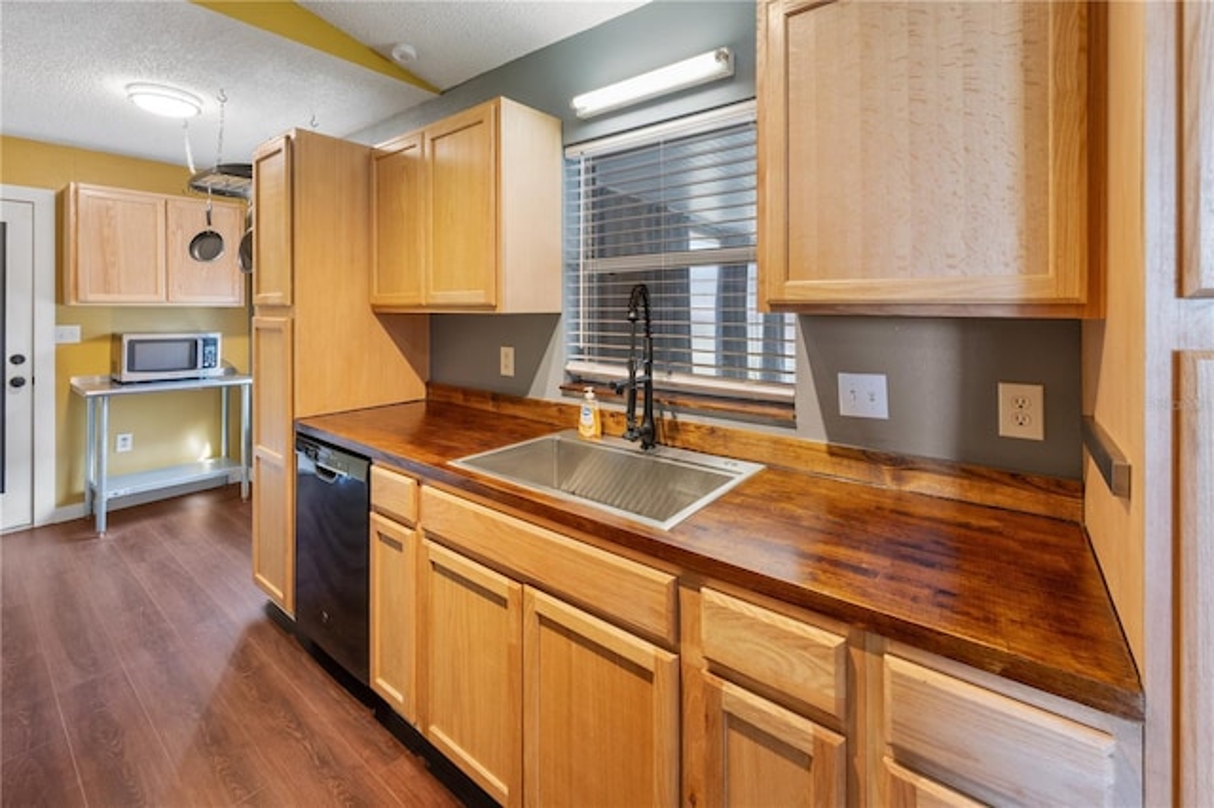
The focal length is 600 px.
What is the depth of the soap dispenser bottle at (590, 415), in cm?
203.7
